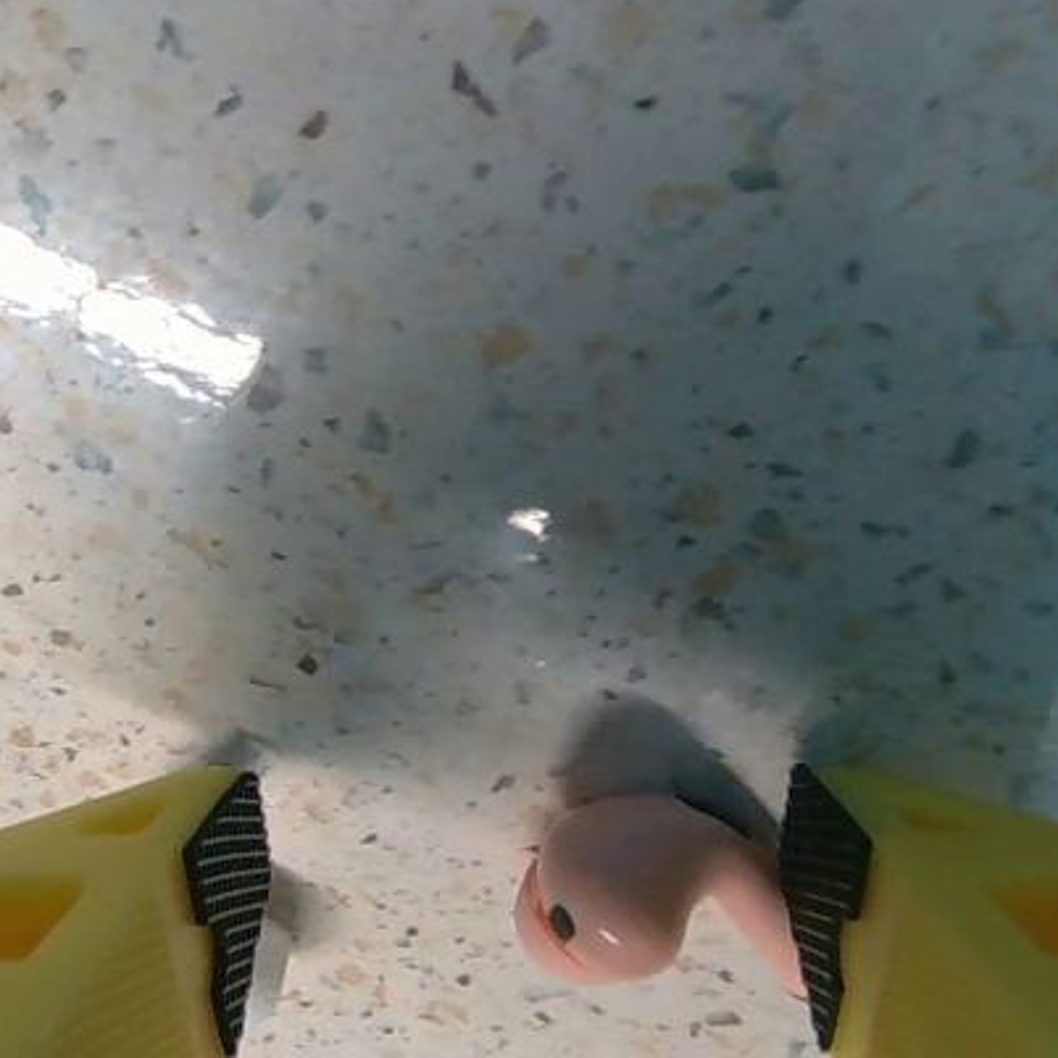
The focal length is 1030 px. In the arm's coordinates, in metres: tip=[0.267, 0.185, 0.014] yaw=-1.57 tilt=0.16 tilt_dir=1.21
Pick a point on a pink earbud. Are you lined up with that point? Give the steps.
Pink earbud: at (640, 896)
Where the gripper would land: (530, 778)
Gap right in the image: about 0.011 m
Gap up in the image: about -0.004 m
Image right, in the arm's axes = (cos(yaw), sin(yaw)) = (cos(-1.57), sin(-1.57)) = (0.001, -1.000)
Image up, in the arm's axes = (-sin(yaw), cos(yaw)) = (1.000, 0.001)
Move = gap right * image right + gap up * image up = 0.011 * (0.001, -1.000) + (-0.004) * (1.000, 0.001) = (-0.004, -0.011) m
New position = tip + move = (0.267, 0.185) + (-0.004, -0.011) = (0.263, 0.174) m
Distance to move = sqrt((-0.004)^2 + (-0.011)^2) = 0.012 m
Lined up (within 0.02 m)? 0.012 < 0.02, so yes
